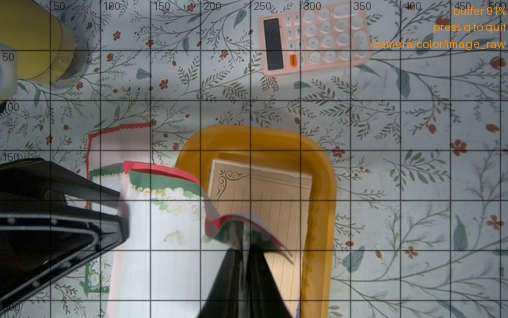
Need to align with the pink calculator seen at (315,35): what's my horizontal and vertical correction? Just 9.2 cm to the right and 11.7 cm up.
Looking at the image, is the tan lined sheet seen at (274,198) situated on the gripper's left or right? For the tan lined sheet seen at (274,198), it's right.
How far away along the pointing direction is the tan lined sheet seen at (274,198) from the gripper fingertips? I'd say 11.6 cm.
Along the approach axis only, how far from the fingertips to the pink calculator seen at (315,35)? That'd be 22.5 cm.
